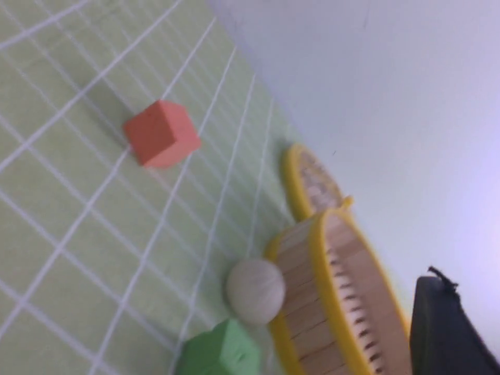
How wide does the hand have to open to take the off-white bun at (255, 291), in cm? I'd estimate 4.7 centimeters.
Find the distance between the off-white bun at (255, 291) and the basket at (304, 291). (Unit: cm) Close to 5.9 centimeters.
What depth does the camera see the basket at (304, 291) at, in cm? Maybe 40.8 centimeters.
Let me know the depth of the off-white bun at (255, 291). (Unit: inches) 14.3 inches.
